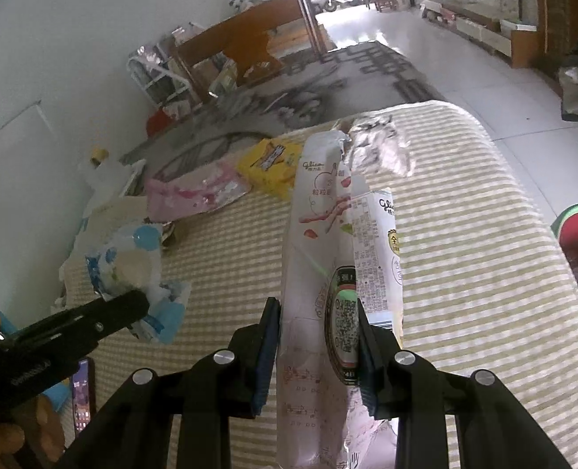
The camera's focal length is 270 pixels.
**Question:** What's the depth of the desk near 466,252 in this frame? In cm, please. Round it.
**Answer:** 19 centimeters.

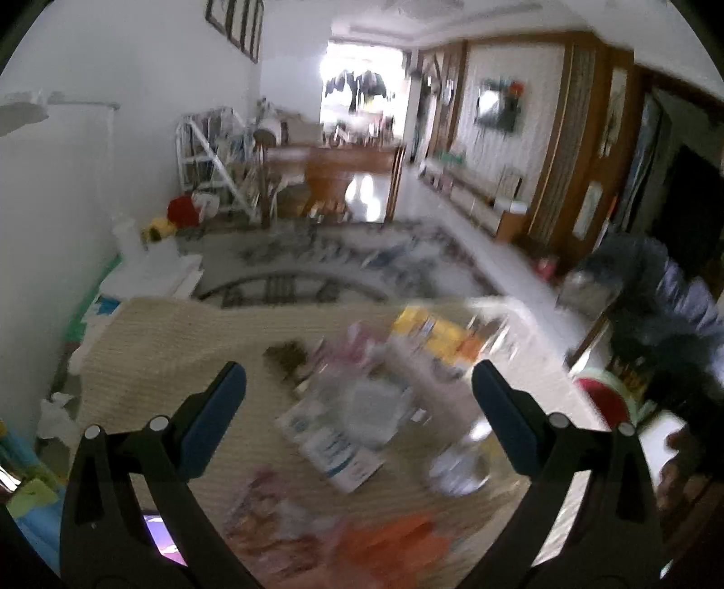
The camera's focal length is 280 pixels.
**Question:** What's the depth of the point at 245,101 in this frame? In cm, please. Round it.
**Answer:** 203 centimeters.

